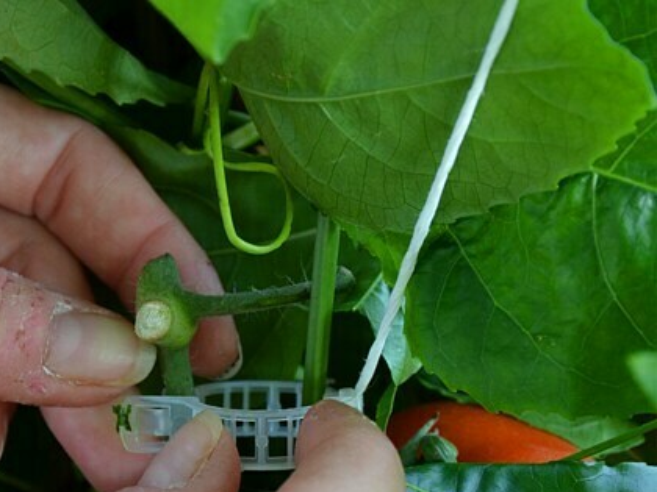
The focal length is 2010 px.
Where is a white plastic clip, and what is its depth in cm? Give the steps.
Pixel: (240, 416)
Opposite edges: (121, 419), (359, 410)
Size in pixels = √((359 − 121)² + (419 − 410)²) = 238 px
Real size ≈ 4.5 cm
Depth = focal length × real size ÷ size in pixels = 2010 × 4.5 ÷ 238 = 38.0 cm
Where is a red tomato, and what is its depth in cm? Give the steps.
Pixel: (481, 434)
Opposite edges: (393, 417), (576, 452)
Size in pixels = √((576 − 393)² + (452 − 417)²) = 186 px
Real size ≈ 3.8 cm
Depth = focal length × real size ÷ size in pixels = 2010 × 3.8 ÷ 186 = 41.1 cm
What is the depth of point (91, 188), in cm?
40.7
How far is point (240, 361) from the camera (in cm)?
41.3
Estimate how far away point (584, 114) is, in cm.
30.7
